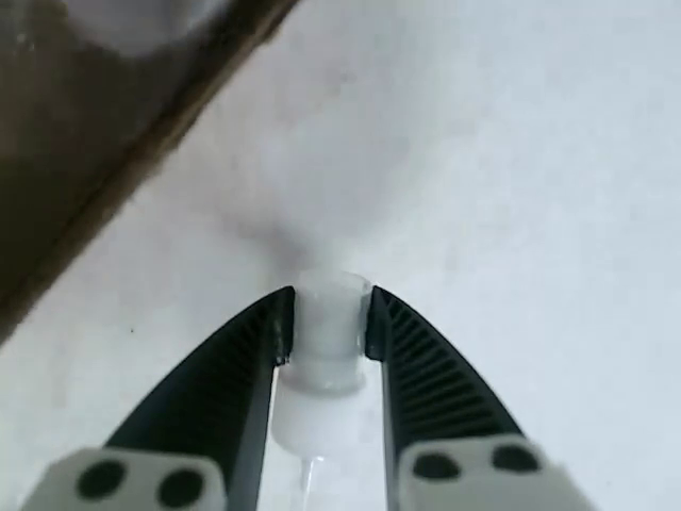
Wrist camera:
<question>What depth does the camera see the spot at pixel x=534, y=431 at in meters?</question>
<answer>Estimated at 0.184 metres.</answer>
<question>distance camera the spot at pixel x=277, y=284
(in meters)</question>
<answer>0.146 metres, roughly.</answer>
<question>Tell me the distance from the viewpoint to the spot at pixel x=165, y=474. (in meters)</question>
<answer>The spot at pixel x=165, y=474 sits about 0.075 metres away.</answer>
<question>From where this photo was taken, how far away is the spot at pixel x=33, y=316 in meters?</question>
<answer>That's 0.137 metres.</answer>
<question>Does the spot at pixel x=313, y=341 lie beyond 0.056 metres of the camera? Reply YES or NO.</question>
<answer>YES</answer>
